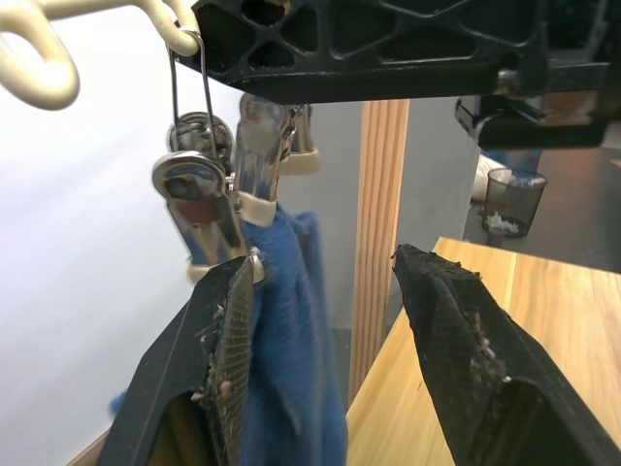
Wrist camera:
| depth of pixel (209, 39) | 7.5 centimetres |
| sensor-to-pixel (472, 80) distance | 7.3 centimetres |
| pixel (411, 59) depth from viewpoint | 7.1 centimetres |
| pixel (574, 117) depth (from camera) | 7.7 centimetres |
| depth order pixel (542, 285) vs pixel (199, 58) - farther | pixel (542, 285) |
